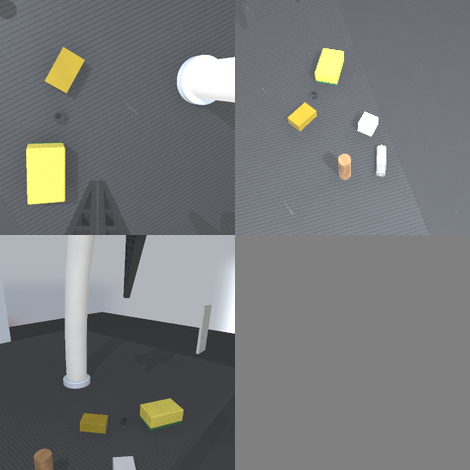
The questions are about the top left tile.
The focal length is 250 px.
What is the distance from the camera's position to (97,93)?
42.9 cm

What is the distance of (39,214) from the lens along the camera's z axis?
0.43 metres

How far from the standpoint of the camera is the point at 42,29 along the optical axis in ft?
1.28

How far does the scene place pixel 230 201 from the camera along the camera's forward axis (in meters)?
0.54

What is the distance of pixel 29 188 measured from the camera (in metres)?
0.38

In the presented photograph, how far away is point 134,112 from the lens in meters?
0.45

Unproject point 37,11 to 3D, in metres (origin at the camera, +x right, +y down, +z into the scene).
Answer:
(-0.126, -0.167, 0.383)

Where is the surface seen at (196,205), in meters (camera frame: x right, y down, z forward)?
(0.158, 0.179, 0.518)

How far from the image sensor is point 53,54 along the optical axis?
399 millimetres

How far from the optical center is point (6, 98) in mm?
388

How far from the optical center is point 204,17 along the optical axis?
46.6cm

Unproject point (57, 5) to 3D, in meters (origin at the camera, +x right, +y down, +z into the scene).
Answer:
(-0.097, -0.179, 0.391)

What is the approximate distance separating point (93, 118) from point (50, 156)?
100 millimetres
